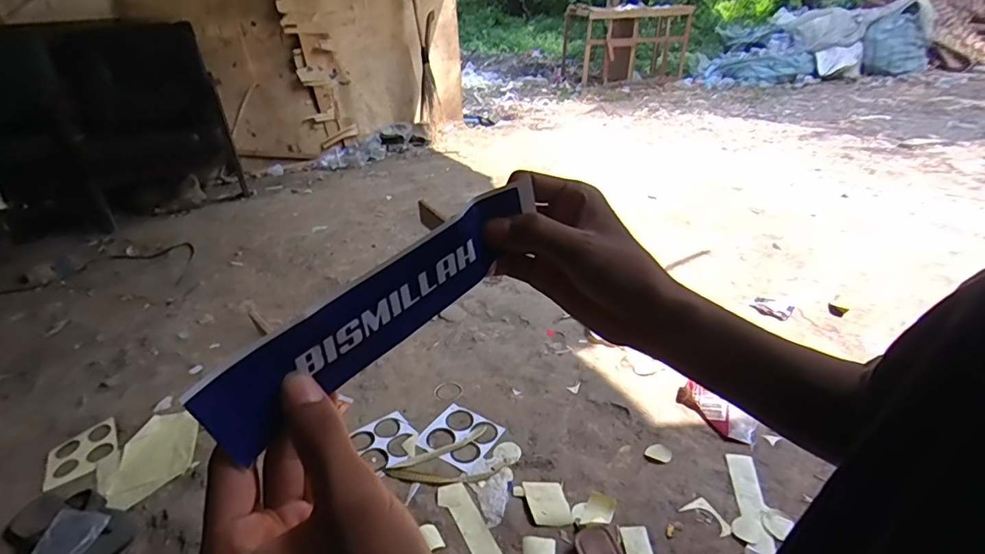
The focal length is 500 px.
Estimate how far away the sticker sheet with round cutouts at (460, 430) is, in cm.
100.3
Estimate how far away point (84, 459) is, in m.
1.06
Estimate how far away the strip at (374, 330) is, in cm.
25.3
